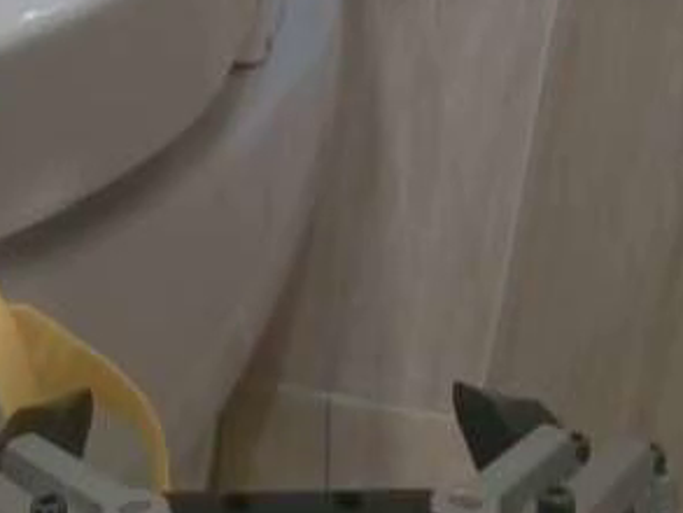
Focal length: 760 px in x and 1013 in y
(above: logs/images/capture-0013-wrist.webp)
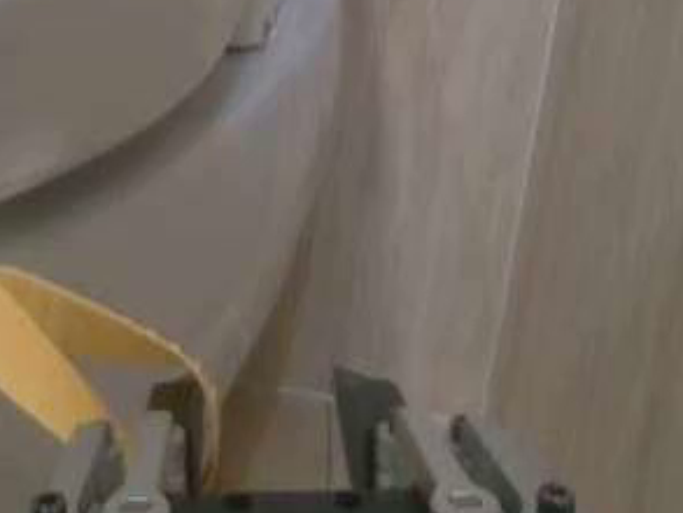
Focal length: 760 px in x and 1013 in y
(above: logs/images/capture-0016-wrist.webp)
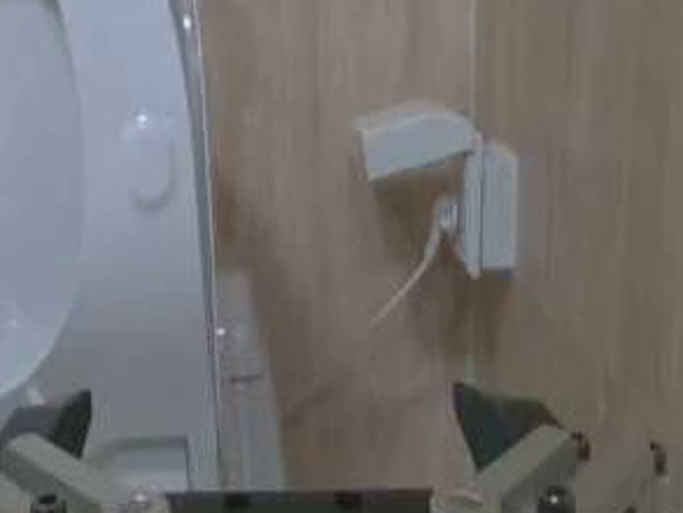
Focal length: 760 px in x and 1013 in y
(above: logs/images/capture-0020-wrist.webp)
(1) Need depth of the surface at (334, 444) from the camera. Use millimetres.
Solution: 955 mm
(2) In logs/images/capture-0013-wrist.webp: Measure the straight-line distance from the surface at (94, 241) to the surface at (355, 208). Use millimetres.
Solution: 634 mm
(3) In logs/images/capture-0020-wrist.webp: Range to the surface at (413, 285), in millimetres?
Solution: 933 mm
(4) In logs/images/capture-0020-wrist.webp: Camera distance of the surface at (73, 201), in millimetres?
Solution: 590 mm
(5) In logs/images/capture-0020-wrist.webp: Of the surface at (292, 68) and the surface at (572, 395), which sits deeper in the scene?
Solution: the surface at (292, 68)
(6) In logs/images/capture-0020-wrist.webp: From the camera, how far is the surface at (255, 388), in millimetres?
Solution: 734 mm
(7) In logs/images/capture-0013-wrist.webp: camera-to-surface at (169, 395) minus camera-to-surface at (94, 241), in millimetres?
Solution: 54 mm
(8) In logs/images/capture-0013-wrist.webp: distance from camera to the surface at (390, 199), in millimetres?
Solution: 872 mm
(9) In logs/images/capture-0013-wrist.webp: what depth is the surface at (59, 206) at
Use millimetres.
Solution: 230 mm
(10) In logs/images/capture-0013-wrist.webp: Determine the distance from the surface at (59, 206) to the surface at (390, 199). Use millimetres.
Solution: 658 mm
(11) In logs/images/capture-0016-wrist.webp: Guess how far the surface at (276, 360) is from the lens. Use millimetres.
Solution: 891 mm
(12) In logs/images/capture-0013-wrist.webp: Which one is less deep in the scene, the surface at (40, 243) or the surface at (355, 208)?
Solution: the surface at (40, 243)
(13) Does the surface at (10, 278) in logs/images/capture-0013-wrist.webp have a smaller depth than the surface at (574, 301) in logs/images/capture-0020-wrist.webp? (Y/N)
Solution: Y
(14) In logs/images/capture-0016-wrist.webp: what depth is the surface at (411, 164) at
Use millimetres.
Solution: 845 mm
